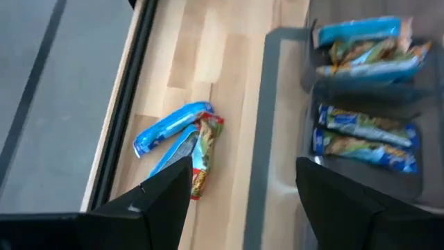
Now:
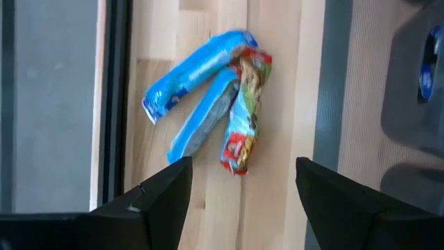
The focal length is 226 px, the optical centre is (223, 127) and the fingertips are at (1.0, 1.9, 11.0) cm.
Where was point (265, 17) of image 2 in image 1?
[221, 95]
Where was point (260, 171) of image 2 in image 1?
[209, 199]
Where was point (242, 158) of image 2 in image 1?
[196, 186]
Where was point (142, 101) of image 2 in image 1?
[133, 142]
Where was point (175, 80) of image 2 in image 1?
[157, 129]
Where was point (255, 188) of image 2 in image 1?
[205, 212]
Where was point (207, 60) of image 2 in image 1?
[180, 118]
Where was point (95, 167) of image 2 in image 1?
[89, 187]
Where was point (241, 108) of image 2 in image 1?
[198, 151]
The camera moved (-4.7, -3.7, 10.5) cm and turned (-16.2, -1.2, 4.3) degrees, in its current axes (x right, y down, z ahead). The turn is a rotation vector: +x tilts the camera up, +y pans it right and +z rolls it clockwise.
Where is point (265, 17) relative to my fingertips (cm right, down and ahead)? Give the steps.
In image 1: (221, 95)
Lens distortion: small
Without the rotation = (221, 95) rotated by (16.2, 1.2, -4.3) degrees = (221, 25)
Parallax in x = 221 - 265 = -44 px
Pixels from centre = 221 - 223 = -2 px
Depth = (focal length * move right - pixels from centre * move ahead) / parallax = (226 * (-4.7) - (-2) * 10.5) / (-44) = (-1062.2 - (-21)) / (-44) = -1041.2 / (-44) = 23.7 cm
Right of the camera = (x - centre x) * depth / focal length = (265 - 223) * 23.7 / 226 = 4.4 cm
Down from the camera = (y - centre y) * depth / focal length = (17 - 127) * 23.7 / 226 = -11.5 cm
Offset = (right, down, depth) - fingertips = (4.4, -11.5, 23.7) - (1.0, 1.9, 11.0) = (3.4, -13.4, 12.7) cm
Is that point where the fingertips would close? no
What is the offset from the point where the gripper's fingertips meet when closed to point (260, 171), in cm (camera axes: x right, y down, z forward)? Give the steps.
In image 1: (209, 199)
Lens distortion: small
Without the rotation = (209, 199) rotated by (16.2, 1.2, -4.3) degrees = (217, 133)
Parallax in x = 217 - 260 = -43 px
Pixels from centre = 217 - 223 = -6 px
Depth = (focal length * move right - pixels from centre * move ahead) / parallax = (226 * (-4.7) - (-6) * 10.5) / (-43) = (-1062.2 - (-63)) / (-43) = -999.2 / (-43) = 23.2 cm
Right of the camera = (x - centre x) * depth / focal length = (260 - 223) * 23.2 / 226 = 3.8 cm
Down from the camera = (y - centre y) * depth / focal length = (171 - 127) * 23.2 / 226 = 4.5 cm
Offset = (right, down, depth) - fingertips = (3.8, 4.5, 23.2) - (1.0, 1.9, 11.0) = (2.8, 2.6, 12.2) cm
Is that point where the fingertips would close? no
